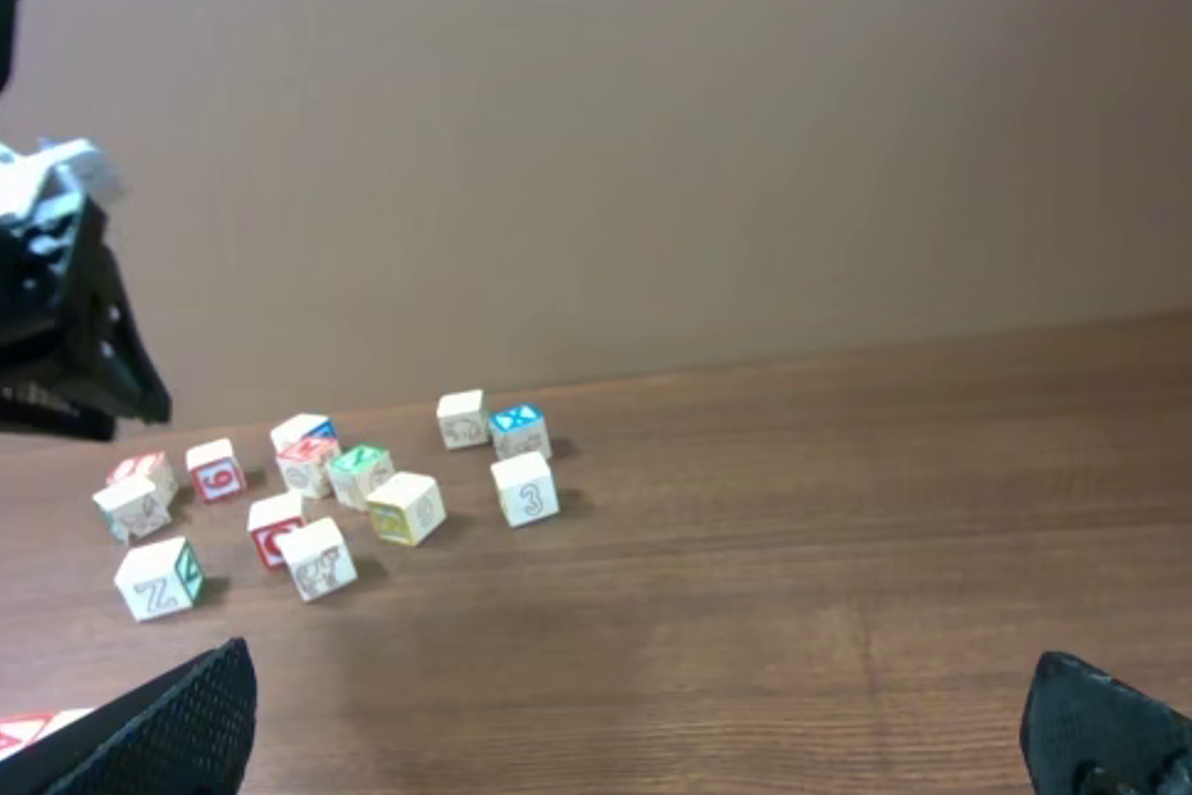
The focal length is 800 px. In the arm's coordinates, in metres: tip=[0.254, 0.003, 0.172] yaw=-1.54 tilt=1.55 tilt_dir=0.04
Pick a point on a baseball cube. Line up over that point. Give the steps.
Baseball cube: pixel (161, 571)
Going straight down, the gripper lands: below the picture
Gap right in the picture: about -0.285 m
Gap up in the picture: about 0.272 m
Picture right, in the arm's axes = (cos(yaw), sin(yaw)) = (cos(-1.54), sin(-1.54)) = (0.031, -1.000)
Picture up, in the arm's axes = (-sin(yaw), cos(yaw)) = (1.000, 0.031)
Move = gap right * picture right + gap up * picture up = -0.285 * (0.031, -1.000) + 0.272 * (1.000, 0.031) = (0.263, 0.293) m
New position = tip + move = (0.254, 0.003) + (0.263, 0.293) = (0.517, 0.296) m
Distance to move = sqrt(0.263^2 + 0.293^2) = 0.394 m
Already lined up (within 0.02 m)? 0.394 >= 0.02, so no
